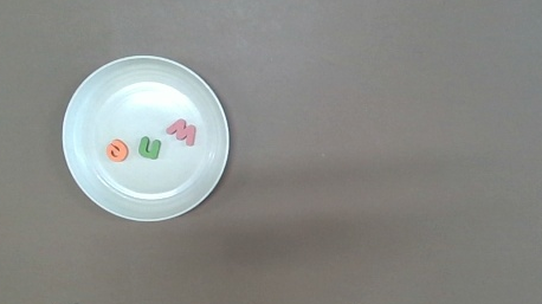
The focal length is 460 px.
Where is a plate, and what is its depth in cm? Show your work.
Position in the image: (146, 129)
Opposite edges: (63, 138), (228, 138)
Span in pixels = 228 - 63 = 165 px
Actual span ≈ 19.8 cm
Depth = focal length * actual span / span in pixels = 460 * 19.8 / 165 = 55.2 cm
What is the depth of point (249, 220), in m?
0.575
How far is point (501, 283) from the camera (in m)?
0.577
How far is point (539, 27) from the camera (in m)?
0.539
